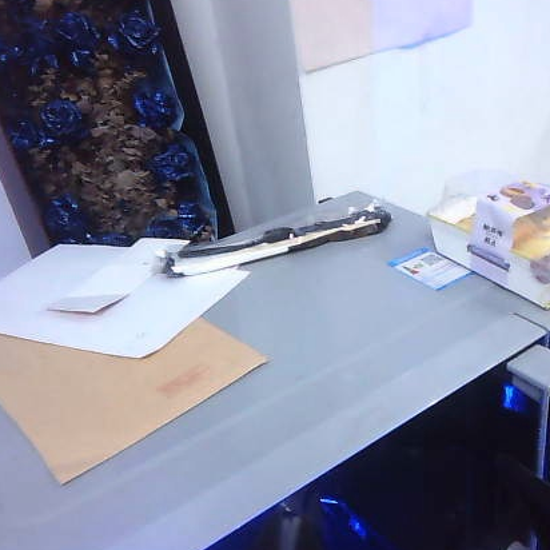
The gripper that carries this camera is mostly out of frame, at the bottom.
Measured from the fingertips, the small blue card at (429, 266) is 43cm away.
